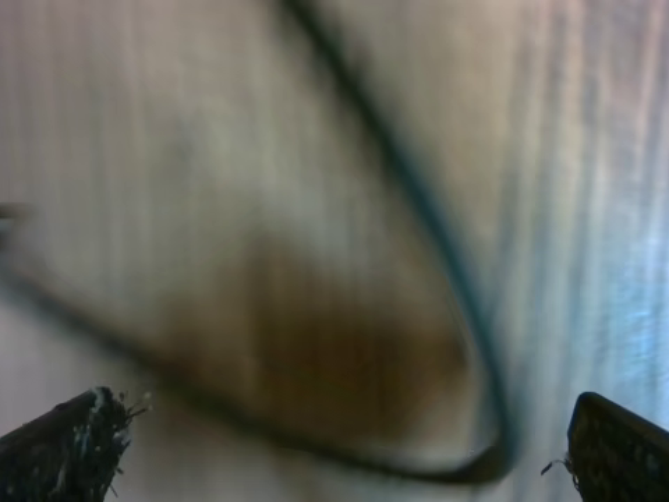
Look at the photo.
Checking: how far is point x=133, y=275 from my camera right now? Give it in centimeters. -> roughly 12.9 centimeters
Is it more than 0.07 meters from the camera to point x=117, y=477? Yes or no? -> yes
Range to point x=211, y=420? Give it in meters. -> roughly 0.131 meters
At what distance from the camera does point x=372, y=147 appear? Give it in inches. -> roughly 4.9 inches
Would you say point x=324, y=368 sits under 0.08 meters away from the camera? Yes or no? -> no
